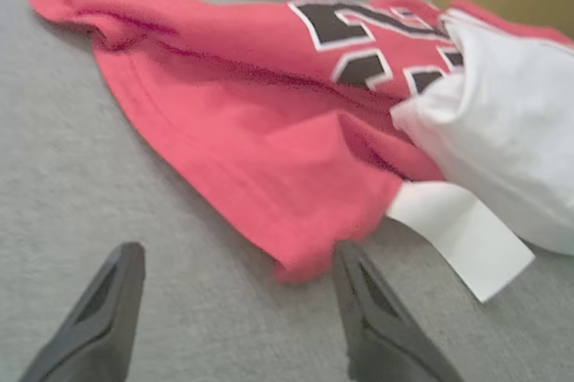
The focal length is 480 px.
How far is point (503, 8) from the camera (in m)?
0.711
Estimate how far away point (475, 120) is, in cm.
18.6
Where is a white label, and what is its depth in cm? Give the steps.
Pixel: (459, 236)
Endpoints: (405, 182), (512, 280)
Size in pixels = √((512 - 405)² + (280 - 182)²) = 145 px
Actual size ≈ 5.2 cm
Depth = focal length · actual size / size in pixels = 480 · 5.2 / 145 = 17.2 cm
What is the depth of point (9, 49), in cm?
24.9
